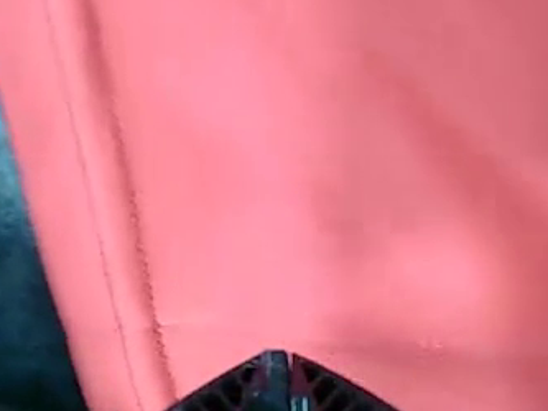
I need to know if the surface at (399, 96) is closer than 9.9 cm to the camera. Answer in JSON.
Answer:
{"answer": false}
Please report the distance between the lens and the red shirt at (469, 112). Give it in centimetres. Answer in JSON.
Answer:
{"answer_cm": 14.4}
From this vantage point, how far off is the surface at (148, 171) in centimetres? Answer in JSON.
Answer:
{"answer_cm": 14.5}
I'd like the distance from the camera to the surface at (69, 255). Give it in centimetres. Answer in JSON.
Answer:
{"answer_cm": 14.7}
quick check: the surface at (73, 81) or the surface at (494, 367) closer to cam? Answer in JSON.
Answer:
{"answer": "surface at (73, 81)"}
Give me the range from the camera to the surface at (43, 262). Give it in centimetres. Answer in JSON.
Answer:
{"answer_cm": 14.9}
